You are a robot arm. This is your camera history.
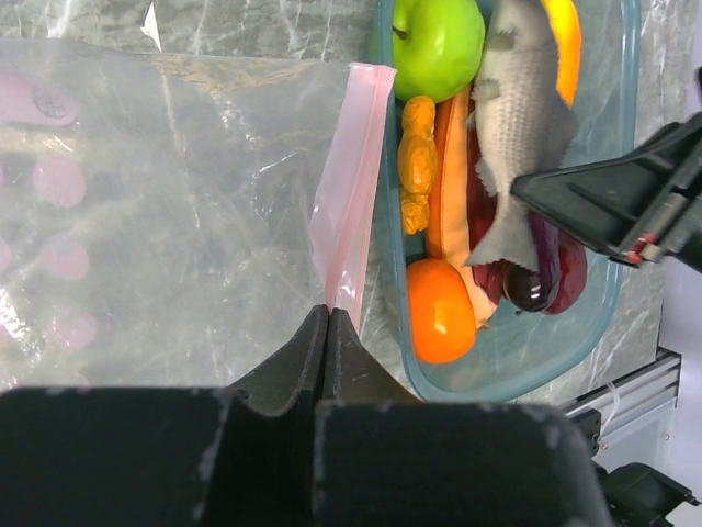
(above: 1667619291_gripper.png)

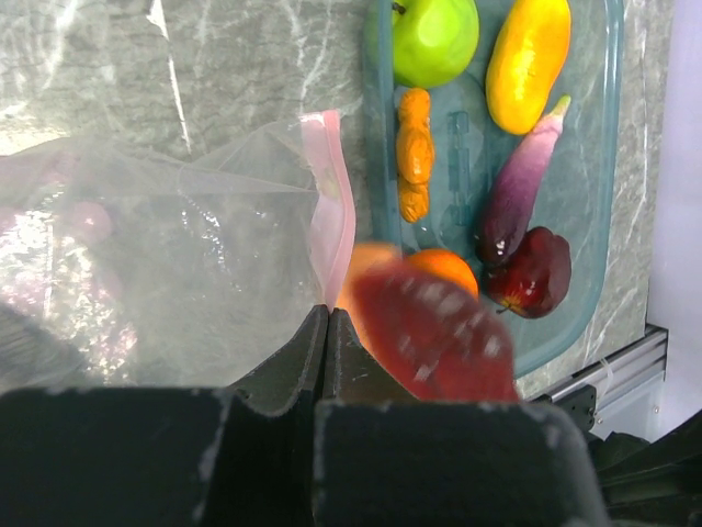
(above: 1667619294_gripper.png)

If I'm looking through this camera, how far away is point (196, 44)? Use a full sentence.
The depth at point (196, 44) is 282mm.

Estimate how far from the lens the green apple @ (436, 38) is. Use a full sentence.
In this image, the depth of the green apple @ (436, 38) is roughly 284mm.

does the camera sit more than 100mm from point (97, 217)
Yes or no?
yes

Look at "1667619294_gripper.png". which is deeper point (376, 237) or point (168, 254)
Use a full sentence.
Of point (376, 237) and point (168, 254), the more distant from the viewpoint is point (376, 237).

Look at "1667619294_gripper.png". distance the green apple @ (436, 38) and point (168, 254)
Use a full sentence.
The direct distance between the green apple @ (436, 38) and point (168, 254) works out to 234mm.

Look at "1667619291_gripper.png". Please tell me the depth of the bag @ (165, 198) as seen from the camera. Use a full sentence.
From the lens, the bag @ (165, 198) is about 291mm away.

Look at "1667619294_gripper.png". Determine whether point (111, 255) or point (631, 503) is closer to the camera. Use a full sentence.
Of point (111, 255) and point (631, 503), the camera is closer to point (631, 503).

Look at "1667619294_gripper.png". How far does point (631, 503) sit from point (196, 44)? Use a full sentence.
The direct distance between point (196, 44) and point (631, 503) works out to 382mm.

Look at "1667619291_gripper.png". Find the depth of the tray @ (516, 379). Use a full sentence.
The tray @ (516, 379) sits 471mm from the camera.

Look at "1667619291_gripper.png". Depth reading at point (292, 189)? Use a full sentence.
The estimated depth of point (292, 189) from the camera is 329mm.

